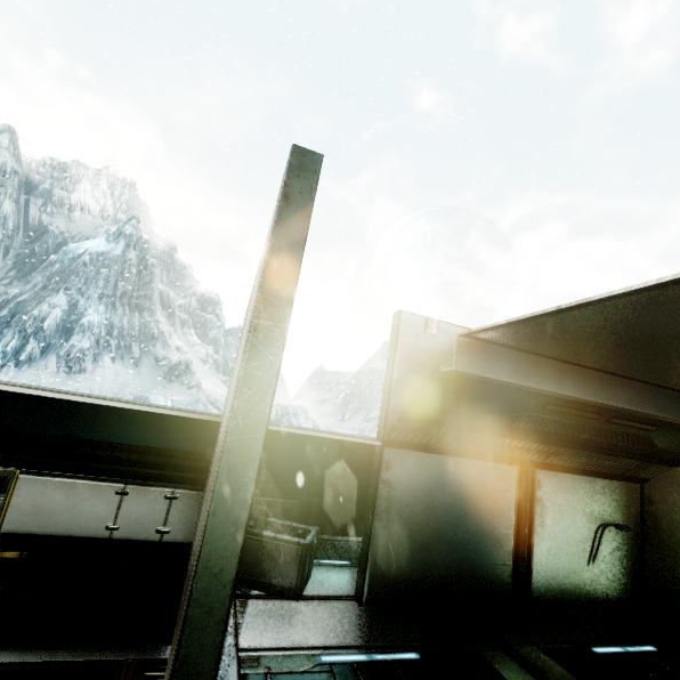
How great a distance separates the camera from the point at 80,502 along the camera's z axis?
165 inches

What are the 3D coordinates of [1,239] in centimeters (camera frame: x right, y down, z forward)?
(-2772, -830, 3044)

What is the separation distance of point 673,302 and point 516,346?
44.7 inches

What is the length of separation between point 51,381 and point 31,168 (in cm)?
2683

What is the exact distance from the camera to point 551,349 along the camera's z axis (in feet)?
8.46

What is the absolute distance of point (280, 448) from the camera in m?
4.30

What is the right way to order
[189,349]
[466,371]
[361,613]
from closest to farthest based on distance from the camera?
[466,371] < [361,613] < [189,349]

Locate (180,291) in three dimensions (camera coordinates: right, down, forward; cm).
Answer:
(-2081, -638, 4822)

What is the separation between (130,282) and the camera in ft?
101

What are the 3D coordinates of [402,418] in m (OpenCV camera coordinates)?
(0.54, 0.68, 3.18)

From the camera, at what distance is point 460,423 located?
10.5 ft

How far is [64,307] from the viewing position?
2673cm

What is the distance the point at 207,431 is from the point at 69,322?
2880 centimetres

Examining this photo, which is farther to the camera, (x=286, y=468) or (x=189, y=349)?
(x=189, y=349)

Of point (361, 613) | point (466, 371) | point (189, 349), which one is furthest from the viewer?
point (189, 349)

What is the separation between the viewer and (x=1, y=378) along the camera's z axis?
23012 millimetres

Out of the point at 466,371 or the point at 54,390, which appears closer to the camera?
the point at 466,371

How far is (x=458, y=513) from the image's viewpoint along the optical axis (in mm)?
3576

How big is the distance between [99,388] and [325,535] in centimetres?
2561

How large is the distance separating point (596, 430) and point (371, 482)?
2.29 meters

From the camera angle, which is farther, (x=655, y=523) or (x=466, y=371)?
(x=655, y=523)

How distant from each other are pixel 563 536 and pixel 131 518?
4.81 metres

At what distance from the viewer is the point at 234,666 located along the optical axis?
88.7 inches
